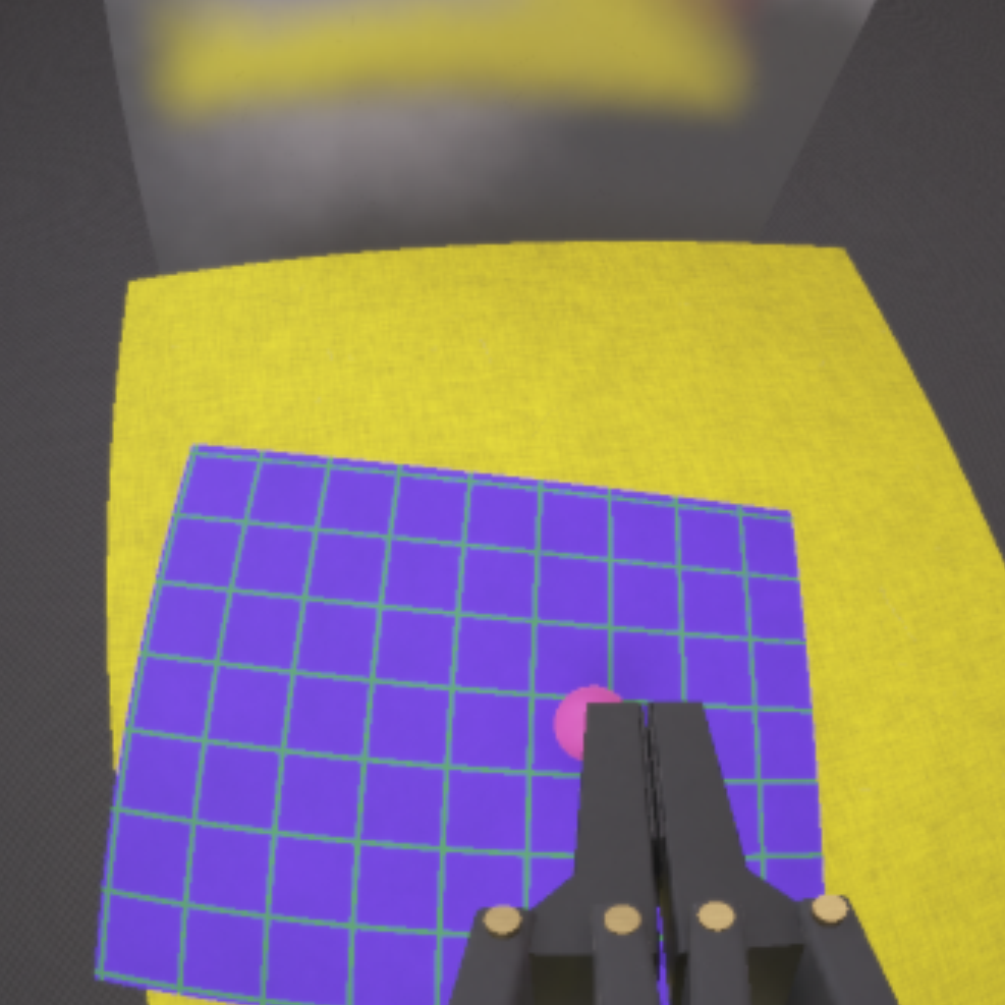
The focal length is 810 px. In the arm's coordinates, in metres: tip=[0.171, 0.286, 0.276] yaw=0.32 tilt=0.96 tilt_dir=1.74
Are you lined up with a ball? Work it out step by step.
Ball: at (575, 716)
Spot straight below the gripper: (494, 865)
Offset right in the image ≈ 0.036 m
Offset up in the image ≈ 0.072 m
Image right, in the arm's axes = (cos(yaw), sin(yaw)) = (cos(0.32), sin(0.32)) = (0.949, 0.315)
Image up, in the arm's axes = (-sin(yaw), cos(yaw)) = (-0.315, 0.949)
Move = offset right * image right + offset up * image up = 0.036 * (0.949, 0.315) + 0.072 * (-0.315, 0.949) = (0.011, 0.080) m
Goal = tip + move = (0.171, 0.286) + (0.011, 0.080) = (0.182, 0.366) m
Length of the move = sqrt(0.011^2 + 0.080^2) = 0.081 m
Lined up (within 0.02 m)? 0.081 >= 0.02, so no
